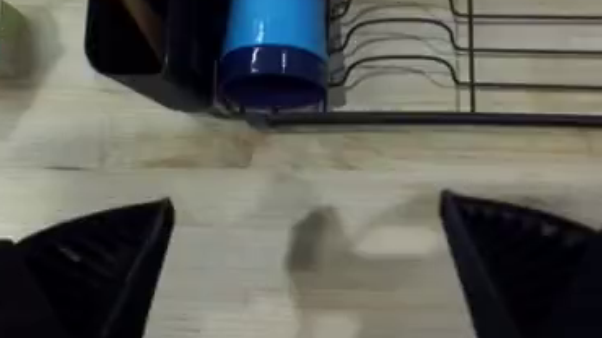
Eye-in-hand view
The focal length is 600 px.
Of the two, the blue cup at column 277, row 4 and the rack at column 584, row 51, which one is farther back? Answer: rack
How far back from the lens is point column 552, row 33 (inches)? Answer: 17.9
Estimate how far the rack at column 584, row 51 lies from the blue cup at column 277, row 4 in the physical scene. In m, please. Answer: 0.240
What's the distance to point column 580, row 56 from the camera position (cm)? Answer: 44.9
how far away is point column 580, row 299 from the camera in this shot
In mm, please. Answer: 144
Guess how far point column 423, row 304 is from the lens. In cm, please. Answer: 43.3
